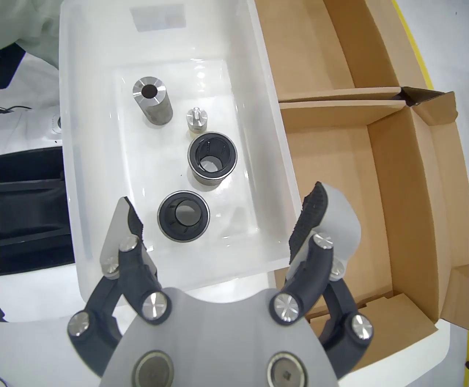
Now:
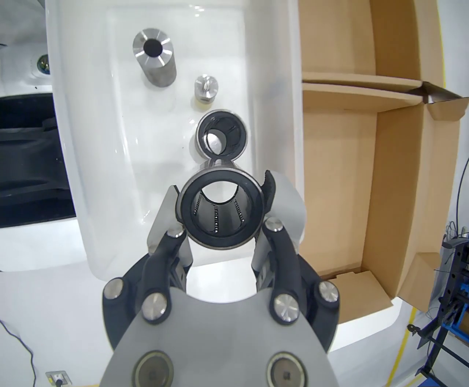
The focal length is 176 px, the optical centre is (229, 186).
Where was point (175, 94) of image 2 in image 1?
[173, 130]
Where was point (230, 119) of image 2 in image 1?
[218, 139]
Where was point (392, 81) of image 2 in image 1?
[370, 91]
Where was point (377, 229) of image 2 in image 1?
[399, 243]
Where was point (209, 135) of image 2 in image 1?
[205, 161]
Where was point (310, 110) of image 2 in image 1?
[297, 130]
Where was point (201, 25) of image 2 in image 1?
[192, 73]
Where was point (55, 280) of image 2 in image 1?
[59, 332]
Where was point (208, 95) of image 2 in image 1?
[199, 124]
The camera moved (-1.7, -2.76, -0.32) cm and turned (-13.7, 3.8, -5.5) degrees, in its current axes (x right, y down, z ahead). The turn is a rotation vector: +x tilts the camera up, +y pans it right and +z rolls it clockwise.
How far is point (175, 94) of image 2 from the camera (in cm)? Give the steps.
Same point in image 1: (173, 130)
Lens distortion: small
Corrected for the turn = (173, 130) rotated by (13.7, -3.8, 5.5) degrees = (161, 70)
Disparity in y = 70 − 94 = -24 px
Pixels from centre = 70 − 186 = -116 px
Depth = (focal length × move down − pixels from centre × move ahead) / disparity = (176 × (-2.76) − (-116) × (-0.32)) / (-24) = (-485.76 − 37.12) / (-24) = -522.88 / (-24) = 21.8 cm
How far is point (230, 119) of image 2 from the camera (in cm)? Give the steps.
Same point in image 1: (218, 139)
Lens distortion: small
Corrected for the turn = (218, 139) rotated by (13.7, -3.8, 5.5) degrees = (212, 88)
Disparity in y = 88 − 119 = -31 px
Pixels from centre = 88 − 186 = -98 px
Depth = (focal length × move down − pixels from centre × move ahead) / disparity = (176 × (-2.76) − (-98) × (-0.32)) / (-31) = (-485.76 − 31.36) / (-31) = -517.12 / (-31) = 16.7 cm
